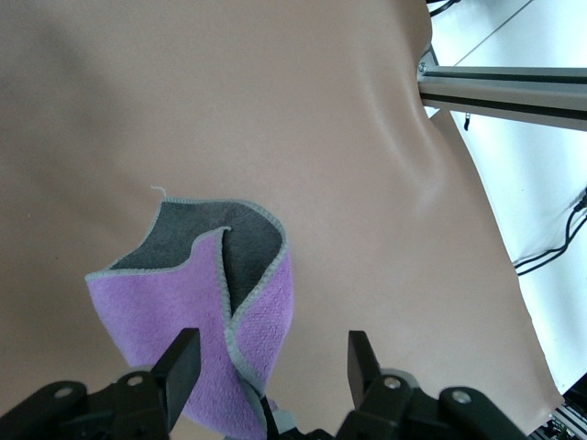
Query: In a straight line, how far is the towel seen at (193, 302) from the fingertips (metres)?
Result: 0.051
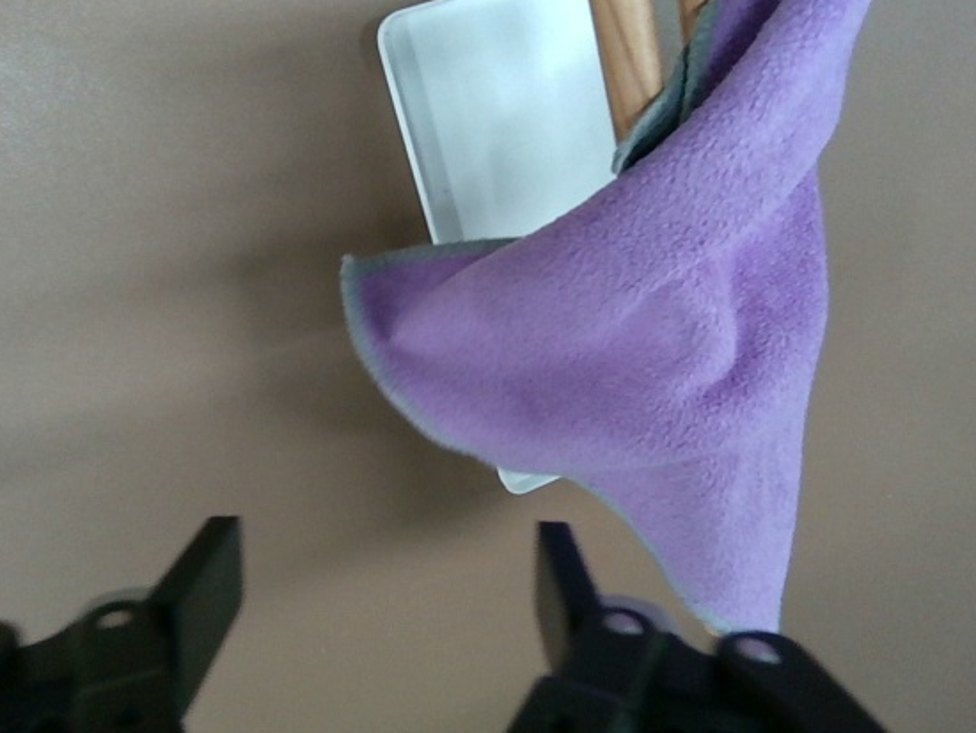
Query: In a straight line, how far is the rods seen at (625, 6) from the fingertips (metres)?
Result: 0.151
